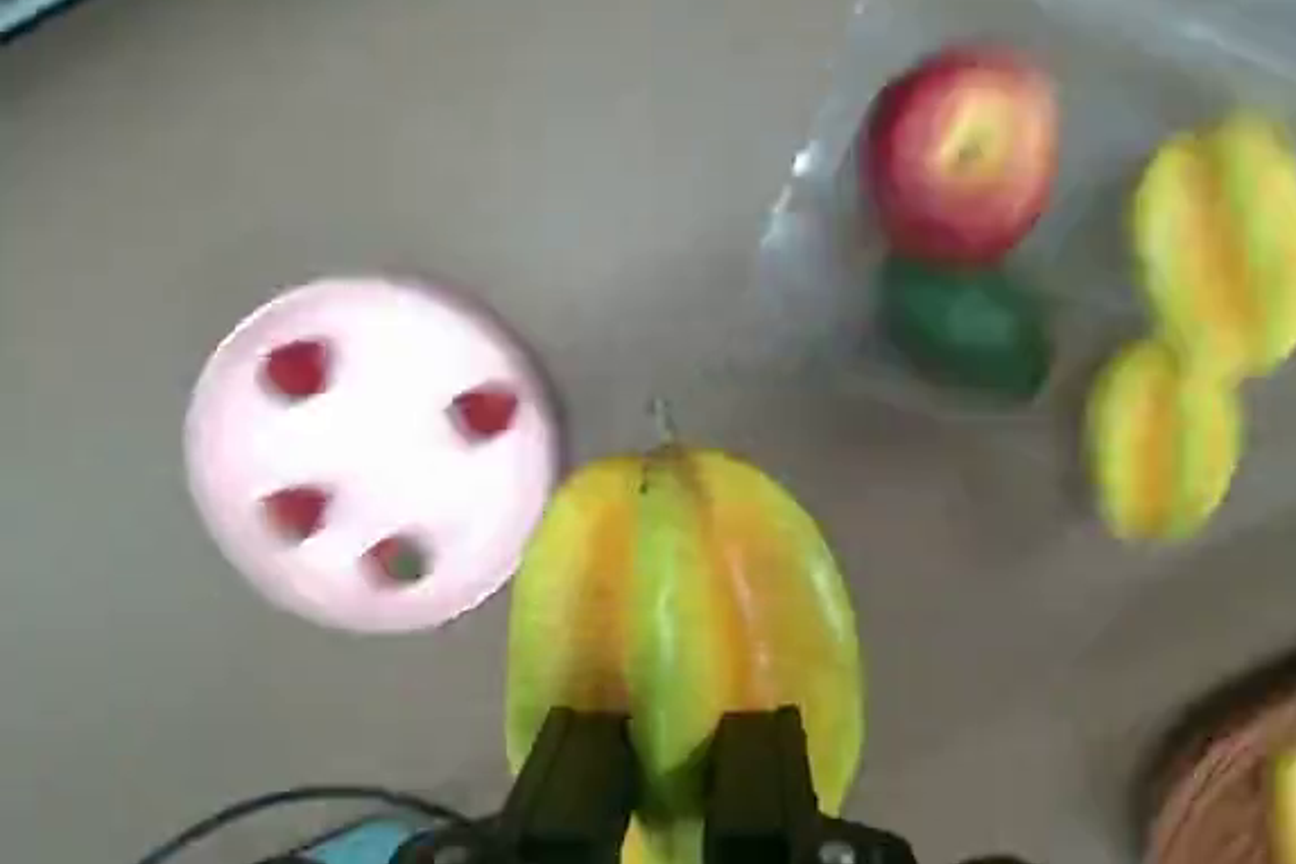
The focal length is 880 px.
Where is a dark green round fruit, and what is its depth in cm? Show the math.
Location: (966, 329)
Opposite edges: (881, 318), (1049, 342)
Apparent size = sqrt((1049 - 881)**2 + (342 - 318)**2) = 170 px
Actual size ~ 8.1 cm
Distance = focal length * actual size / apparent size = 880 * 8.1 / 170 = 41.9 cm
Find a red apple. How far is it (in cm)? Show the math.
Location: (962, 132)
Opposite edges: (961, 48), (961, 261)
Apparent size = 261 - 48 = 213 px
Actual size ~ 7.5 cm
Distance = focal length * actual size / apparent size = 880 * 7.5 / 213 = 31.0 cm
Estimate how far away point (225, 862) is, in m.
0.581
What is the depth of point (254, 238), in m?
0.473
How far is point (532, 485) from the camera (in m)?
0.495
